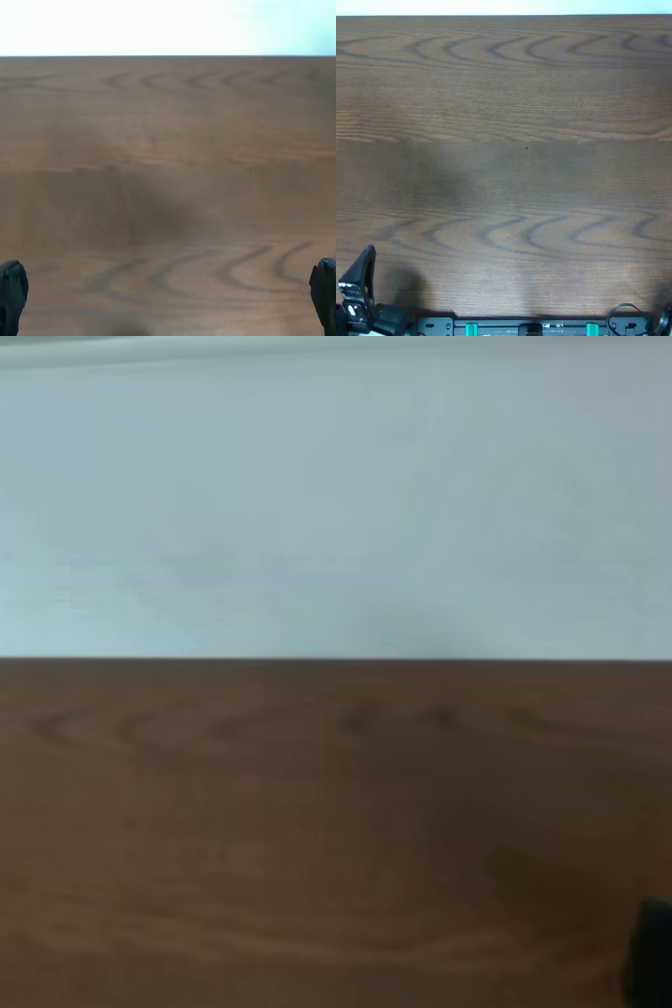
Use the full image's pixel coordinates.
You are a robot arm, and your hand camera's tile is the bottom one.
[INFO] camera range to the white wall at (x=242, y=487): 73 centimetres
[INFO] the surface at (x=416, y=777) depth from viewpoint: 78 centimetres
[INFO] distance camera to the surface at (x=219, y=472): 71 centimetres
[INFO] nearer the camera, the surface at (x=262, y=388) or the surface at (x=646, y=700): the surface at (x=262, y=388)
